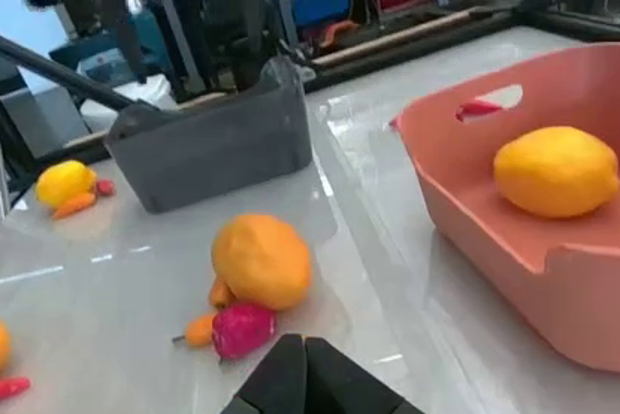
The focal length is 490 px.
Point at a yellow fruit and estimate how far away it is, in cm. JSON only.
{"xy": [556, 165], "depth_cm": 28.0}
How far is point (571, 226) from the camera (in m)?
0.29
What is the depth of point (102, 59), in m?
2.31
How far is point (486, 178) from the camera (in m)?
0.35
